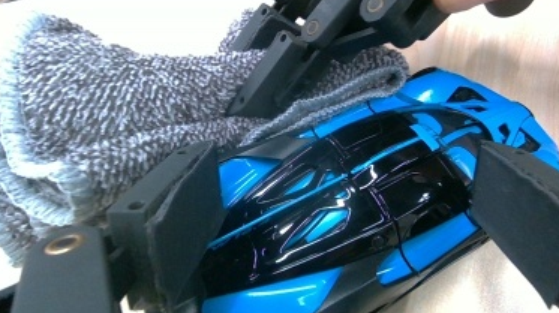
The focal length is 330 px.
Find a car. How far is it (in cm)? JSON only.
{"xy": [348, 223], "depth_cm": 9.2}
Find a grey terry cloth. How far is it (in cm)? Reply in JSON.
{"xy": [104, 105], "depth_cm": 9.7}
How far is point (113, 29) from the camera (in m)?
0.197
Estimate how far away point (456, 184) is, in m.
0.102
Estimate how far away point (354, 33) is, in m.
0.104
